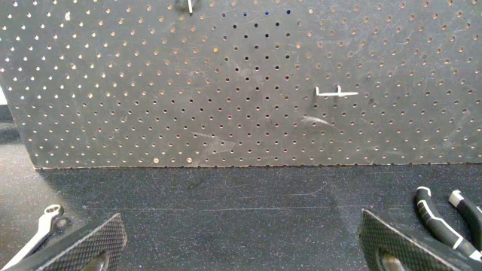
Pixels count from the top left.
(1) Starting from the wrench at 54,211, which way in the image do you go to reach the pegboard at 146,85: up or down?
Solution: up
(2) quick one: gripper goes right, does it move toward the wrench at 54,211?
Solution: nope
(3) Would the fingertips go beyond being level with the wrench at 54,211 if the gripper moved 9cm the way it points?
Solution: nope
